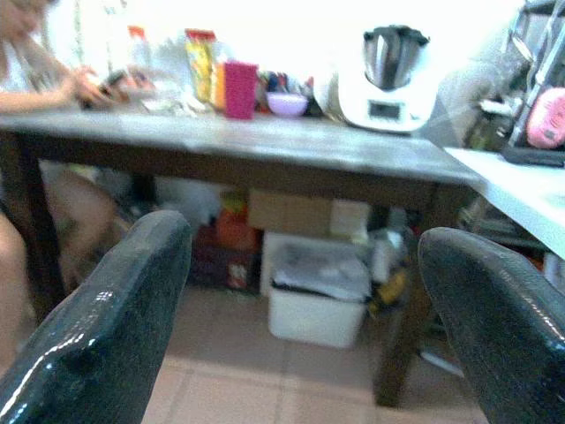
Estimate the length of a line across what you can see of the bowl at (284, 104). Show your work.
Real size ≈ 12.8 cm
Endpoints: (268, 103), (306, 106)
Size in the image = √((306 − 268)² + (106 − 103)²) = 38 px
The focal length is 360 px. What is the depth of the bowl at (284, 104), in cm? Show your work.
Depth = focal length × real size / size in the image = 360 × 12.8 / 38 = 121.3 cm
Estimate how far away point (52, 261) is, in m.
1.012
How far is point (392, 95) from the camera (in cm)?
107.8
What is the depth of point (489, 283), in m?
0.074
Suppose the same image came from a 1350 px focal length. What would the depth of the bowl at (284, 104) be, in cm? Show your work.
Depth = focal length × real size / size in the image = 1350 × 12.8 / 38 = 454.7 cm
